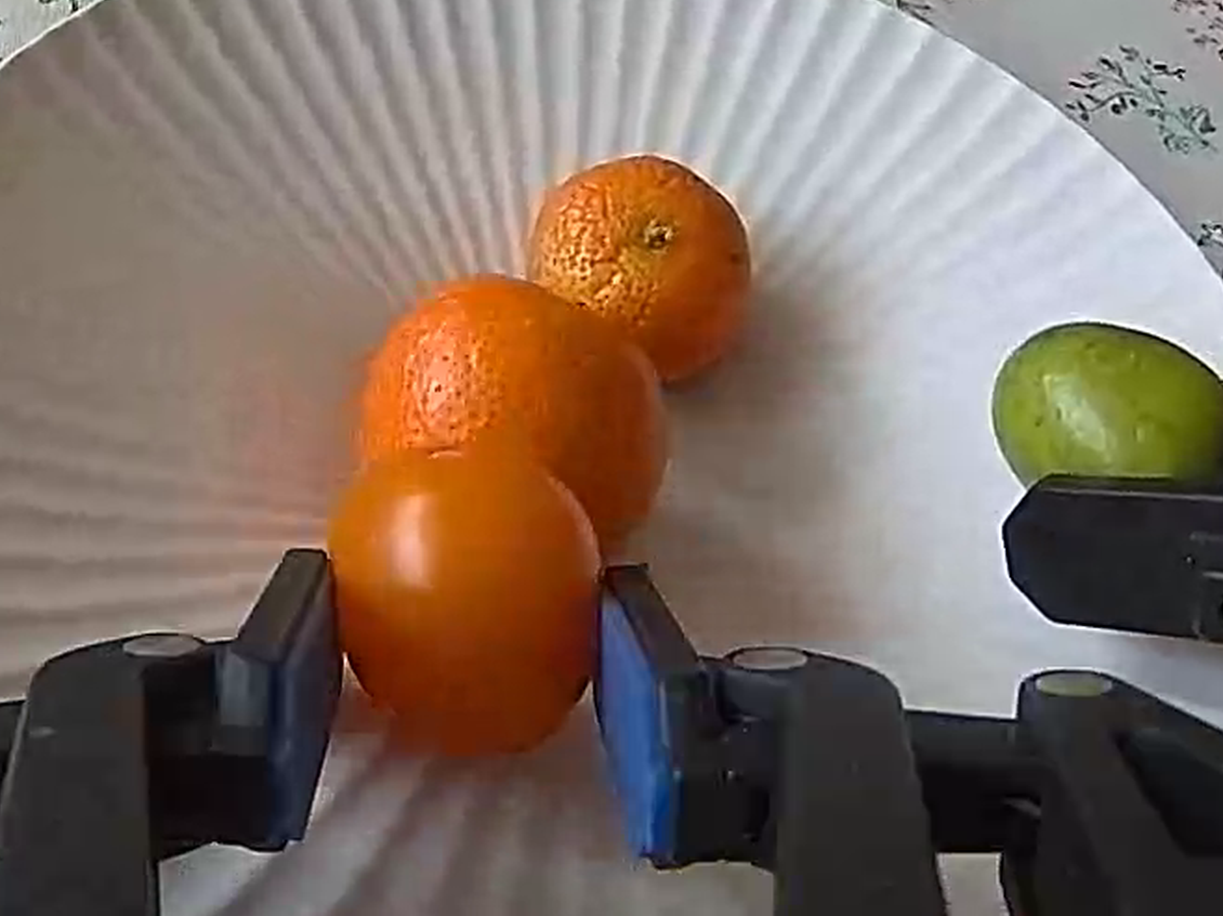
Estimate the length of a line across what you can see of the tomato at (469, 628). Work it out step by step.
Physical size ~ 3.4 cm
Opposite edges: (458, 453), (478, 753)
Size in the image = sqrt((478 - 458)**2 + (753 - 453)**2) = 301 px
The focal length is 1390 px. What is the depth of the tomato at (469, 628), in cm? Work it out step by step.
Depth = focal length * physical size / size in the image = 1390 * 3.4 / 301 = 15.7 cm
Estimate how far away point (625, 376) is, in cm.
17.8
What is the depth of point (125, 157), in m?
0.215
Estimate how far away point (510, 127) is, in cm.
24.6
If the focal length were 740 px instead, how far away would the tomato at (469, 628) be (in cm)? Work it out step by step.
Depth = focal length * physical size / size in the image = 740 * 3.4 / 301 = 8.4 cm
